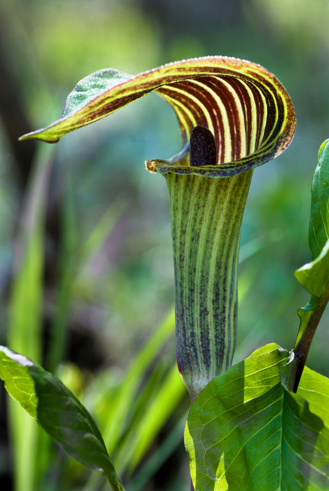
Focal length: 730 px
What is the depth value of the green spathe tube?
(a) 12.6 inches
(b) 7.0 inches
(c) 22.5 inches
(d) 40.4 inches
-> b
Find the distance between the dark brown spadix and the camera.
(a) 7.5 inches
(b) 1.3 inches
(c) 2.3 inches
(d) 4.2 inches
-> a
Please give distance of the spot at pixel x=221, y=282 from the dark brown spadix located at x=202, y=147.
(a) 0.9 inches
(b) 0.5 inches
(c) 1.4 inches
-> c
Is the jack-in-the-pulpit flower nearer than 4.4 inches to the camera or not?
(a) No
(b) Yes
-> a
how far between the green spathe tube located at x=204, y=266 and the jack-in-the-pulpit flower located at x=200, y=182
(a) 2.2 inches
(b) 0.8 inches
(c) 3.6 inches
(d) 1.3 inches
-> b
In this picture, how far from the camera is the spot at pixel x=209, y=198?
(a) 7.0 inches
(b) 1.8 inches
(c) 0.9 inches
(d) 3.5 inches
-> a
How far away does the spot at pixel x=221, y=282 sit from the point where this was shot?
(a) 3.6 inches
(b) 7.1 inches
-> b
